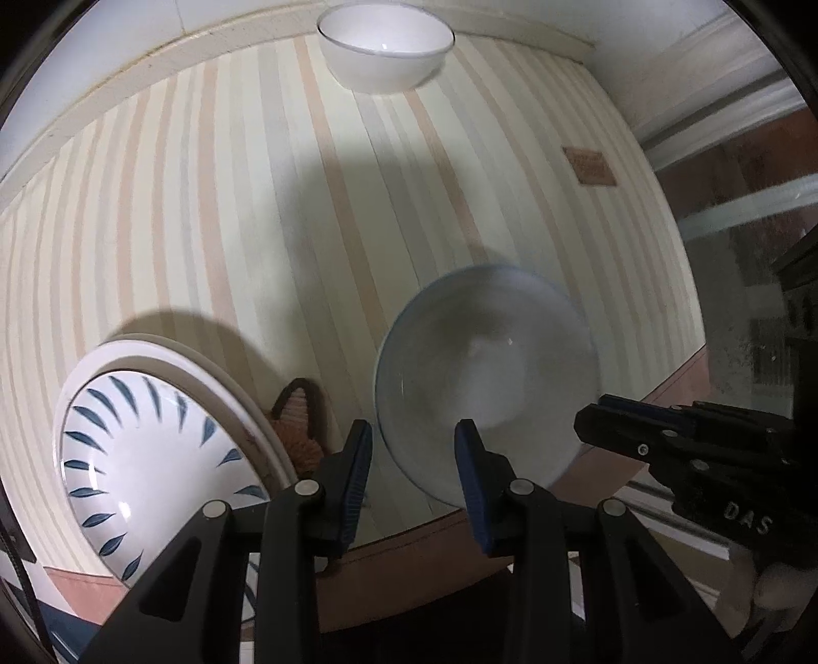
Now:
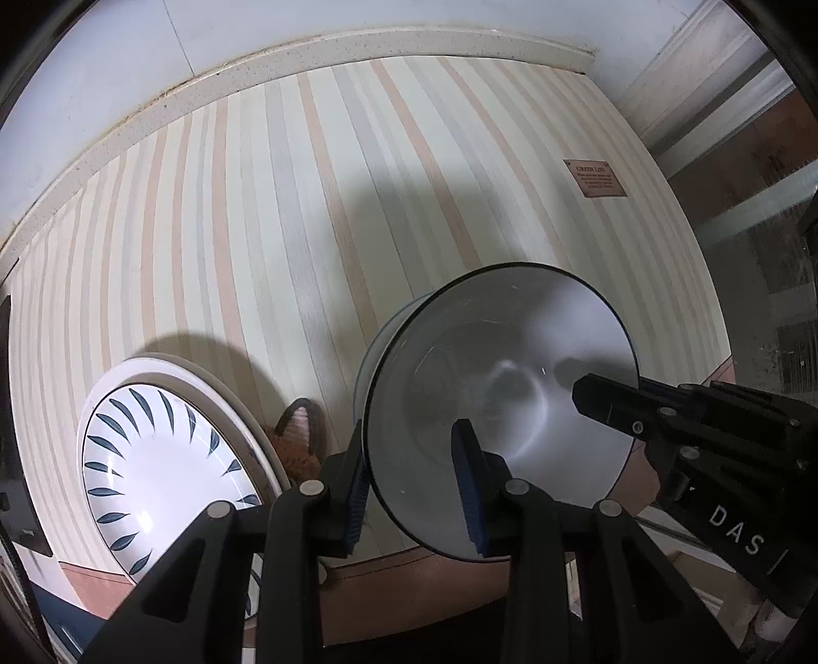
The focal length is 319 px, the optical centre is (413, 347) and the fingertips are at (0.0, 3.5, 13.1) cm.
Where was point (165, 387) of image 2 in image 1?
[149, 372]
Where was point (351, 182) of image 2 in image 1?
[350, 149]
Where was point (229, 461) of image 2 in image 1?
[225, 451]
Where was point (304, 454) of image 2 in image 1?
[303, 438]
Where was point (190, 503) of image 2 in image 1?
[183, 496]
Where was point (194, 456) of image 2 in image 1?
[185, 446]
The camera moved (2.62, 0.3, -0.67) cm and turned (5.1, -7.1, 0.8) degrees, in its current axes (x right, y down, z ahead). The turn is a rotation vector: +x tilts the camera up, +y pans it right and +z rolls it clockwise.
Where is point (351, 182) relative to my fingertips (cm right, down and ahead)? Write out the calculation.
Same point in image 1: (350, 149)
Lens distortion: noticeable, but triangulation still works here
With the camera's turn undone = (350, 149) rotated by (-5.1, 7.1, -0.8) degrees = (390, 190)
Disparity in x = 390 - 351 = 39 px
Pixels from centre = 390 - 413 = -23 px
Depth = (focal length * move right - pixels from centre * move ahead) / disparity = (319 * 2.62 - (-23) * (-0.67)) / 39 = (835.78 - 15.41) / 39 = 820.37 / 39 = 21.0 cm
Right of the camera ~ -4.6 cm
Down from the camera ~ -12.3 cm
From the fingertips = (right, down, depth) - fingertips = (-4.6, -12.3, 21.0) - (0.0, 3.5, 13.1) = (-4.6, -15.8, 7.9) cm
Between the fingers? no
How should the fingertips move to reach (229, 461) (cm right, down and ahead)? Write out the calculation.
Same point in image 1: (225, 451)
Lens distortion: too large to triangulate
Estimated depth ~ 15.5 cm
Right of the camera ~ -10.8 cm
Down from the camera ~ 6.7 cm
From the fingertips = (right, down, depth) - fingertips = (-10.8, 6.7, 15.5) - (0.0, 3.5, 13.1) = (-10.8, 3.2, 2.4) cm
Between the fingers? no
